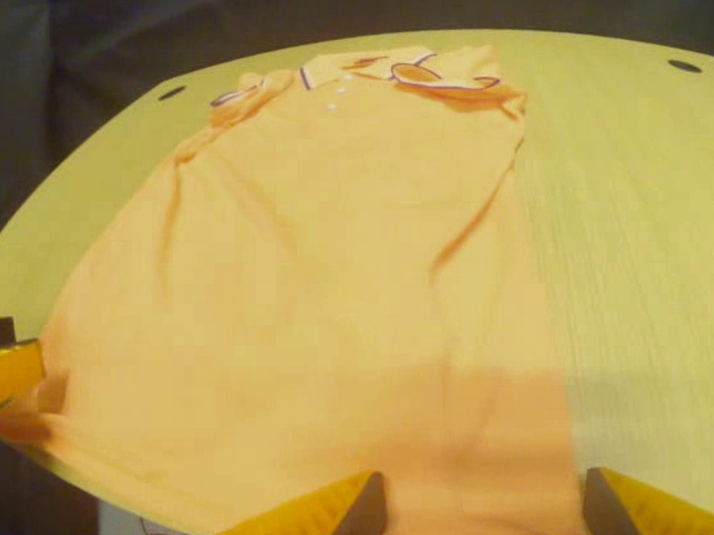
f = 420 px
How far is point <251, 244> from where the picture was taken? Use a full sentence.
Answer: Seen from the camera, point <251, 244> lies at a depth of 248 millimetres.
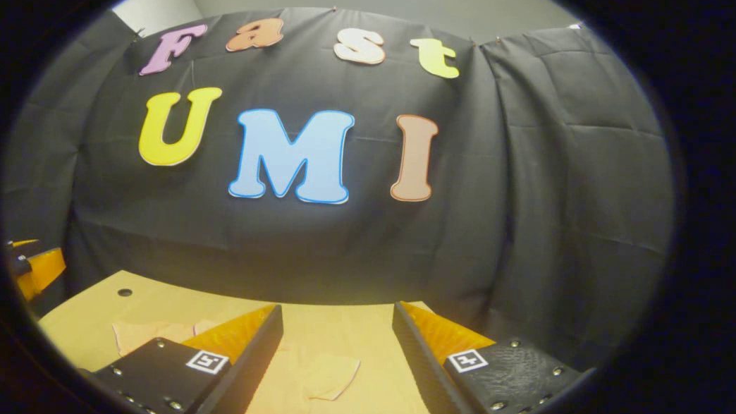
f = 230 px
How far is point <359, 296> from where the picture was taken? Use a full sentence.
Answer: Seen from the camera, point <359, 296> lies at a depth of 665 millimetres.
